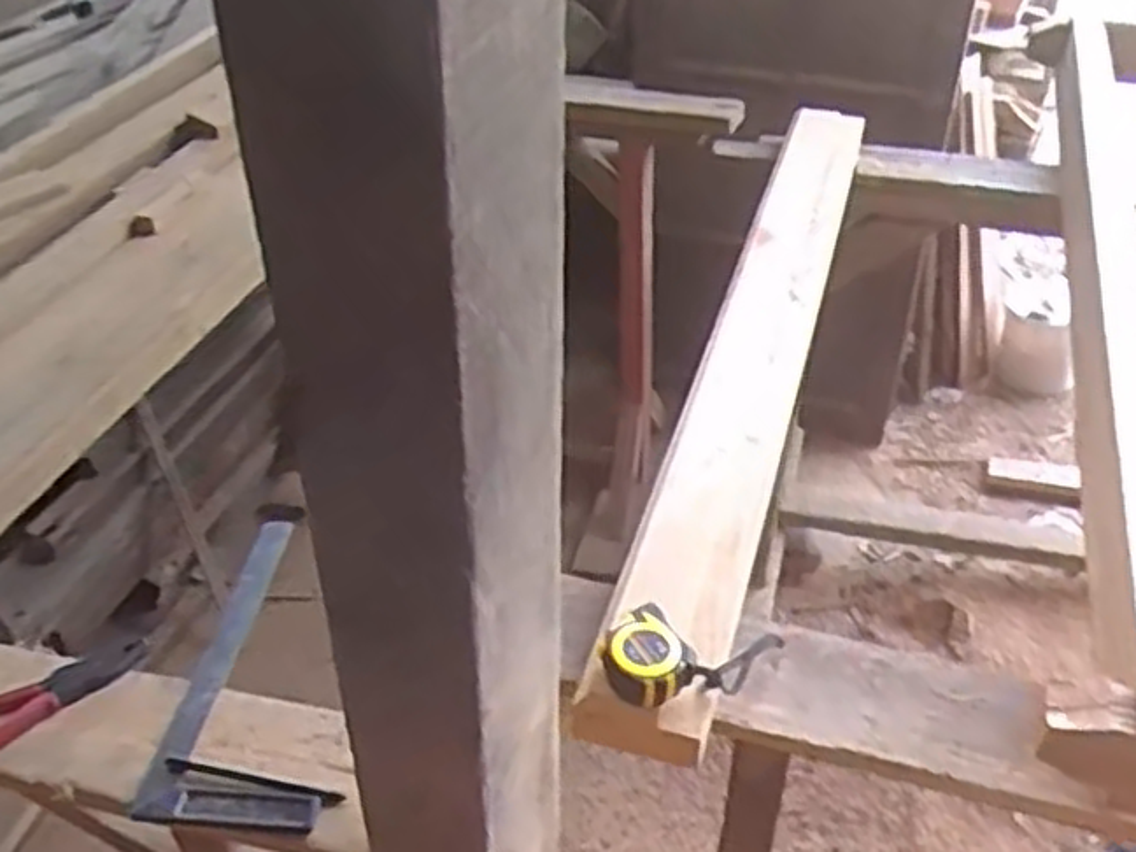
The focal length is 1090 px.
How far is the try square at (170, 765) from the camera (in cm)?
83.6
